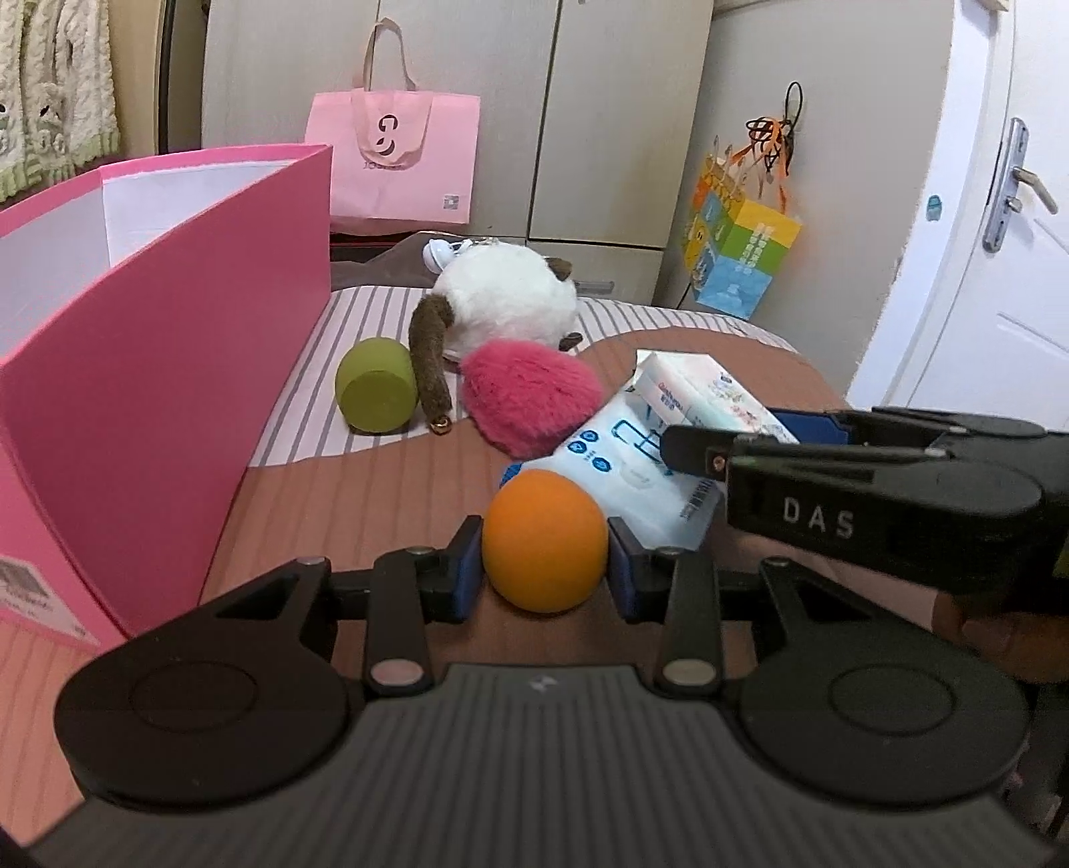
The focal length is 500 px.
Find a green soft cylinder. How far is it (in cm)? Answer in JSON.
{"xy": [374, 394], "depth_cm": 20.5}
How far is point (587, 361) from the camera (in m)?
0.307
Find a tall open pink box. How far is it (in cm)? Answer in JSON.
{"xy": [153, 346], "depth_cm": 10.4}
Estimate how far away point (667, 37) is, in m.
0.811
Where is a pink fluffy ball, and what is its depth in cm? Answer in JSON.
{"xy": [529, 400], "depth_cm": 21.2}
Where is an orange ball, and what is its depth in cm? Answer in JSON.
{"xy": [544, 539], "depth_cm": 13.3}
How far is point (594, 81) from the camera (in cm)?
85.0
